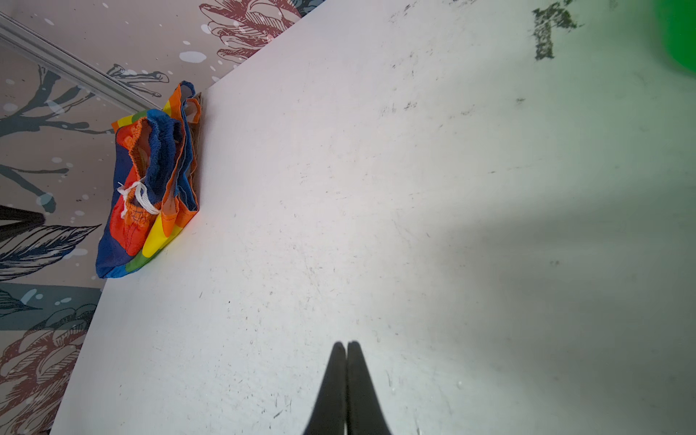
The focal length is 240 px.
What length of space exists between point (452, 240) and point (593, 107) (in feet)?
0.359

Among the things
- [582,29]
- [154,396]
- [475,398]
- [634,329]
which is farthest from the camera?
[154,396]

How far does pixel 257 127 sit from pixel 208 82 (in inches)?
13.98

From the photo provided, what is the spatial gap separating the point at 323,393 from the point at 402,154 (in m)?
0.182

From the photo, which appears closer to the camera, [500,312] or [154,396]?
[500,312]

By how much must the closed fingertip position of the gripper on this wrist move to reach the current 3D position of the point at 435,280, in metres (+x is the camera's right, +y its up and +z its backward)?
(0.062, 0.008, -0.073)

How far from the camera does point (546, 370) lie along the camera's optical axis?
4.89 inches

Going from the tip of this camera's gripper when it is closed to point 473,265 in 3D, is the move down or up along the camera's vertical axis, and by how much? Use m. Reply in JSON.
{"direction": "up", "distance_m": 0.019}

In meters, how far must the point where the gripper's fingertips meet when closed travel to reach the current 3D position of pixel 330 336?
0.114

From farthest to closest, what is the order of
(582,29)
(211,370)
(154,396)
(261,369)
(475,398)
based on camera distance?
(154,396) > (211,370) > (261,369) > (582,29) > (475,398)

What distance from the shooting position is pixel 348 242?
0.711 feet

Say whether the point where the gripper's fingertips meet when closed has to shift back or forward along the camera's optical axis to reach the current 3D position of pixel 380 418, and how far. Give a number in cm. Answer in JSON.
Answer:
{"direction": "back", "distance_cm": 3.4}

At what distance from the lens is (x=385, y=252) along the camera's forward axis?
194 mm

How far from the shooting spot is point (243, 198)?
0.336 m

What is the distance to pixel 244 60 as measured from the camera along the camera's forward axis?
1.764 ft

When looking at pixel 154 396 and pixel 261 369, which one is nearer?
pixel 261 369

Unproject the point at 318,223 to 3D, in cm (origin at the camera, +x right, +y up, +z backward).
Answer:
(-2.8, -0.9, -24.4)

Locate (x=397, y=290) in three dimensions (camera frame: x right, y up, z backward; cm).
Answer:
(3.7, -5.2, -17.9)

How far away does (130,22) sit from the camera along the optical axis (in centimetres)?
49.4

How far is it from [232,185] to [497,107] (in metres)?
0.340

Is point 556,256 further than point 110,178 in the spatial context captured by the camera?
No

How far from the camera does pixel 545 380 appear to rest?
124mm

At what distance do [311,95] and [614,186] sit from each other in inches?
11.74

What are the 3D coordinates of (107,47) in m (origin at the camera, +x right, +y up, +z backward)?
(-0.538, 0.350, -0.547)

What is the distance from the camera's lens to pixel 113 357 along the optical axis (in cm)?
41.6

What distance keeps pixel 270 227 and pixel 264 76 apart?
27.5 cm

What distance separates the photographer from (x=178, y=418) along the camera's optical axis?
0.894 feet
